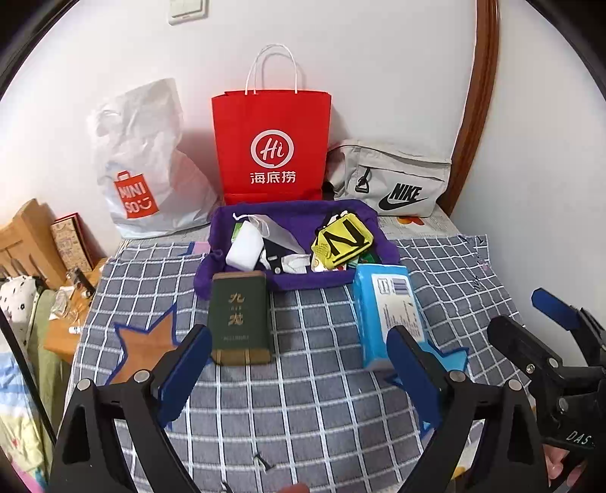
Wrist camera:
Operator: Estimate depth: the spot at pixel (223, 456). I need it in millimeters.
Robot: About 200 mm.
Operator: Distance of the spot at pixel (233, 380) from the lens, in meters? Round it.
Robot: Its depth is about 0.28 m.
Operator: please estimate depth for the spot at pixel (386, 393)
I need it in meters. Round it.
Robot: I'd say 0.27 m.
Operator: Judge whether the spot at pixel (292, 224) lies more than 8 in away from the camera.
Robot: Yes
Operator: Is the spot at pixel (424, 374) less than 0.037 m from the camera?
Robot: No
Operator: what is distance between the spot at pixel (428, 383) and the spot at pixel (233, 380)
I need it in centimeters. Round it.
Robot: Best guess: 27 cm.
